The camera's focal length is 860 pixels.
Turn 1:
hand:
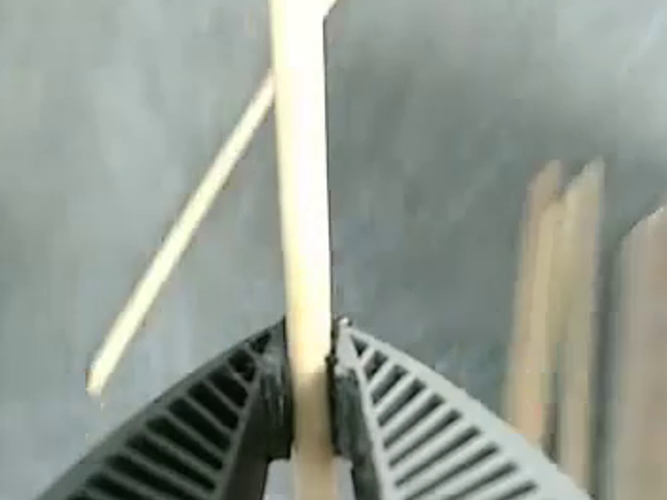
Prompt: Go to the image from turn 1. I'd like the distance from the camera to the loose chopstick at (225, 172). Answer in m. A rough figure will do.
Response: 0.32

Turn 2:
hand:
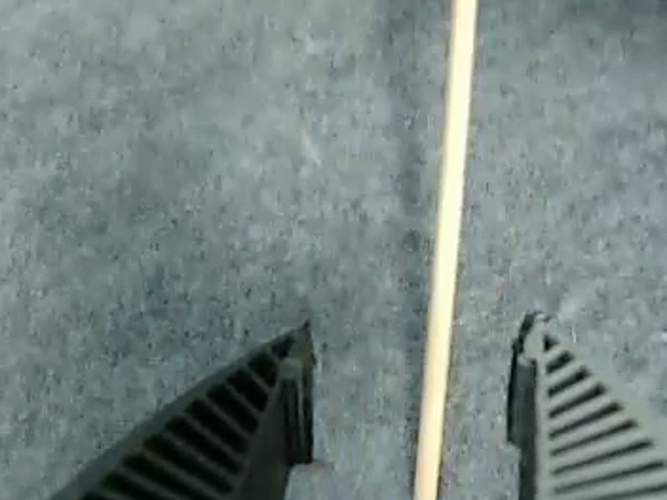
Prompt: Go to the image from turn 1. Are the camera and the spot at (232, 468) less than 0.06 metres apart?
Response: No

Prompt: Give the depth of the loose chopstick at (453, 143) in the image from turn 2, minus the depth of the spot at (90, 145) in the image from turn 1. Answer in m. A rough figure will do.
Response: -0.11

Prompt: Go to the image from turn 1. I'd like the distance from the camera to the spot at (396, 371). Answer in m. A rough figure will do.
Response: 0.12

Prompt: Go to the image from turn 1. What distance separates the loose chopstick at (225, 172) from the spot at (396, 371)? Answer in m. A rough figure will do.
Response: 0.21

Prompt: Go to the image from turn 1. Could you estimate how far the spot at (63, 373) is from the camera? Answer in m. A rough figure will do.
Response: 0.31

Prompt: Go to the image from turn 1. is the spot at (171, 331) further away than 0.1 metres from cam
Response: Yes

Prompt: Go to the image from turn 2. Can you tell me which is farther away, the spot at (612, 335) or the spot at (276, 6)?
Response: spot at (276, 6)

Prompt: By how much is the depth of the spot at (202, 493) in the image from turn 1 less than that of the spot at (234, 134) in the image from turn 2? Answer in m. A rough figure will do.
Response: 0.16

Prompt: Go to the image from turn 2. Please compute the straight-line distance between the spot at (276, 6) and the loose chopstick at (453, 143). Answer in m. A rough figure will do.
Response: 0.08

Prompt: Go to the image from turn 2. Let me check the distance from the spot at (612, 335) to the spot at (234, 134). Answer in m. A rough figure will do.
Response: 0.12

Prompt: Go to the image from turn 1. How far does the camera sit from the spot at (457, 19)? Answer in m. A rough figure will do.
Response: 0.32

